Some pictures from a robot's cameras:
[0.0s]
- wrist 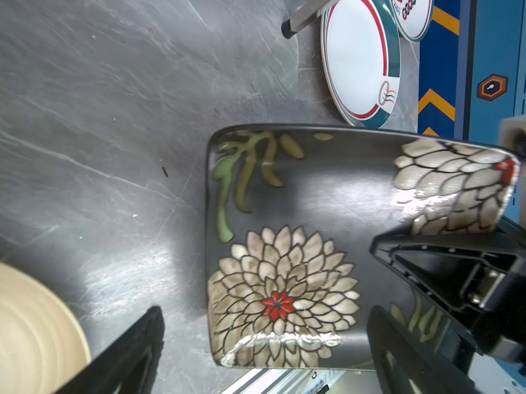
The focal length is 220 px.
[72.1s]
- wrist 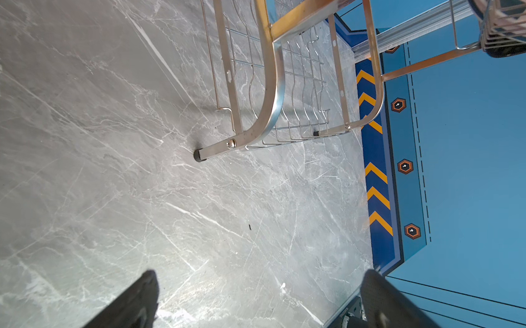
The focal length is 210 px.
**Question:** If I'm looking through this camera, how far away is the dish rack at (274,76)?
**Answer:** 0.164 meters

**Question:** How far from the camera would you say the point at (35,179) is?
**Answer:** 0.168 meters

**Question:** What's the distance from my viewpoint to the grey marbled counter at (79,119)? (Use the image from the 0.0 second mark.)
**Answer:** 0.156 meters

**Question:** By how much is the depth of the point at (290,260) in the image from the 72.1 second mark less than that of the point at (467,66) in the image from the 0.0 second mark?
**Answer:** 0.059 meters

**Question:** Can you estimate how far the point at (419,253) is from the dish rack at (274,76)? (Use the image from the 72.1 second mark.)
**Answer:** 0.776 meters

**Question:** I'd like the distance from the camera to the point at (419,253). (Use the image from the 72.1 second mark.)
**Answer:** 0.670 meters

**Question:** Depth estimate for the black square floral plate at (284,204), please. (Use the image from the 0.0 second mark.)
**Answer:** 0.154 meters

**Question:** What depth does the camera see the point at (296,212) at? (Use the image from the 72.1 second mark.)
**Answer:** 0.416 meters

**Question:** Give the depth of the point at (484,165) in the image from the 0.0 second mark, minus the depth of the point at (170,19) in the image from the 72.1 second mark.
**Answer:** -0.124 meters

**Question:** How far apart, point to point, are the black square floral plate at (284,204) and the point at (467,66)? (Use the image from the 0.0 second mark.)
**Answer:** 0.573 meters

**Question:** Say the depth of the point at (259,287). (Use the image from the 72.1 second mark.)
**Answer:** 0.331 meters

